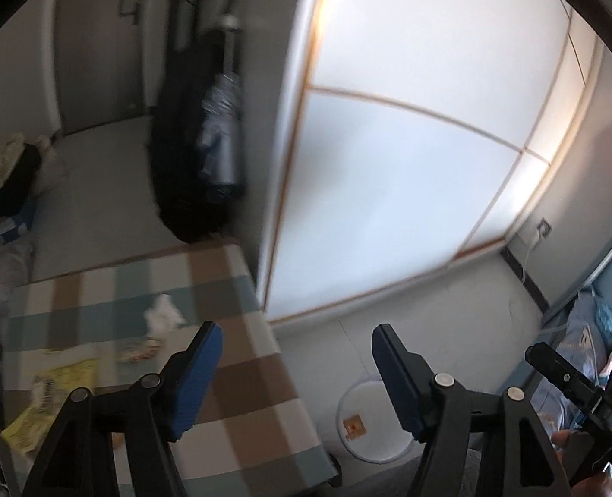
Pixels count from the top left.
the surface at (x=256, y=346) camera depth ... 31.3 cm
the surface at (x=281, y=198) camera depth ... 37.4 cm
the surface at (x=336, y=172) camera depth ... 38.4 cm
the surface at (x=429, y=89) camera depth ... 32.4 cm
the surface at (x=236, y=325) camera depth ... 32.8 cm
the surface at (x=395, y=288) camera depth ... 87.1 cm
